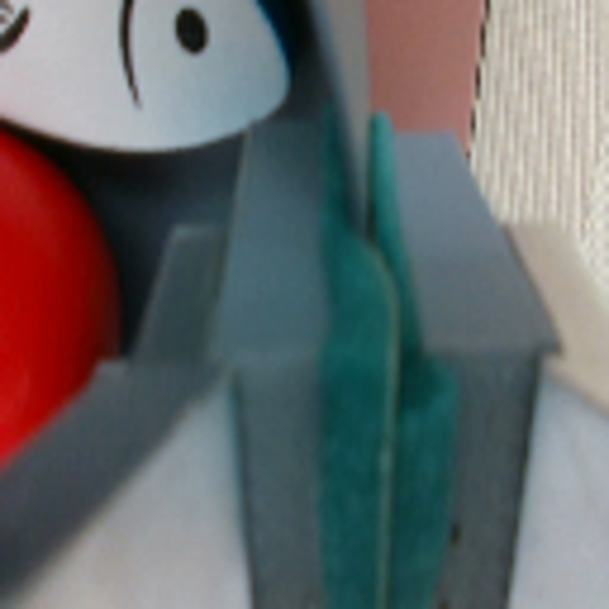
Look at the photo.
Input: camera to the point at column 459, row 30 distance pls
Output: I'd estimate 6.0 in.
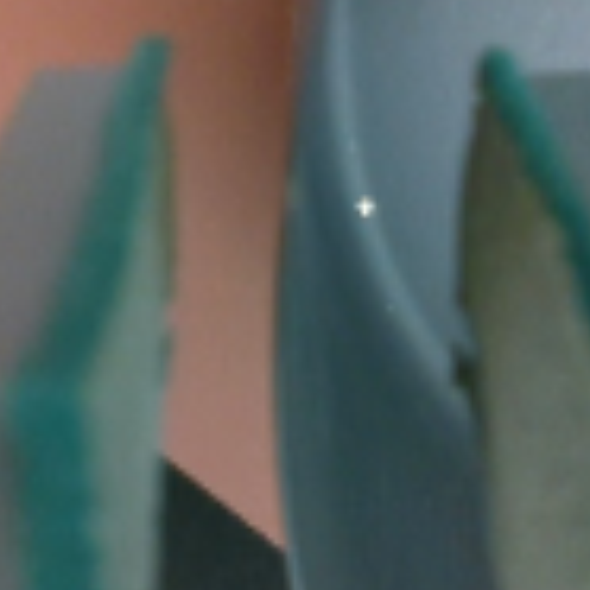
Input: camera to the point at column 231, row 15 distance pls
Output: I'd estimate 5.9 in.
